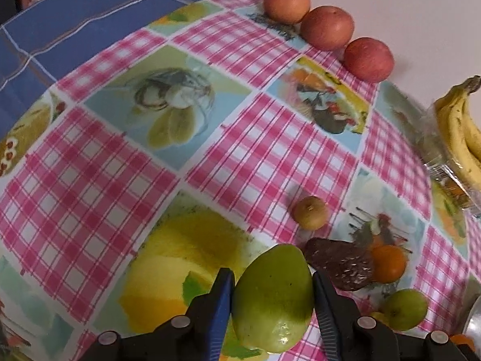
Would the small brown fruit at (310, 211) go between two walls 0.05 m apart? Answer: Yes.
